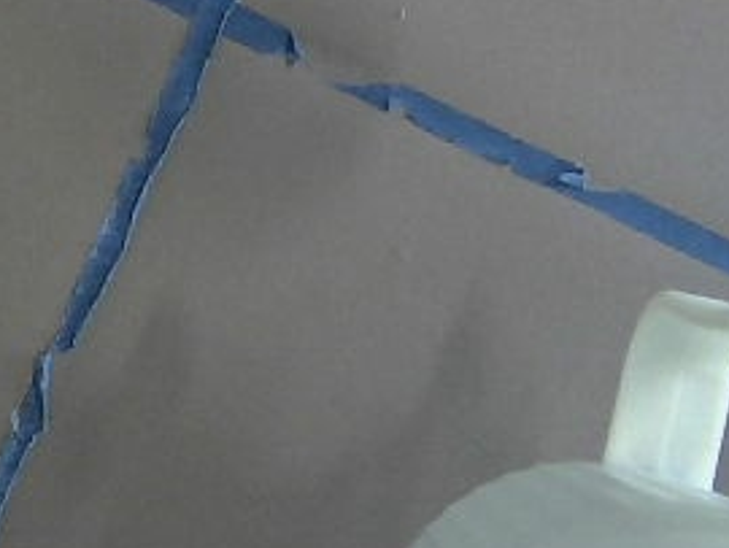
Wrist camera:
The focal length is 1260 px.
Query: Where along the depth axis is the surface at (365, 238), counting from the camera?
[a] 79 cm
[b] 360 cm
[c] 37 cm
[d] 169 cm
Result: c
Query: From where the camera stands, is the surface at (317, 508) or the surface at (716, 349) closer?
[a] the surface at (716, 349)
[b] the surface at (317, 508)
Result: a
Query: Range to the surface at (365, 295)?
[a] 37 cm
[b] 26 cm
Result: a
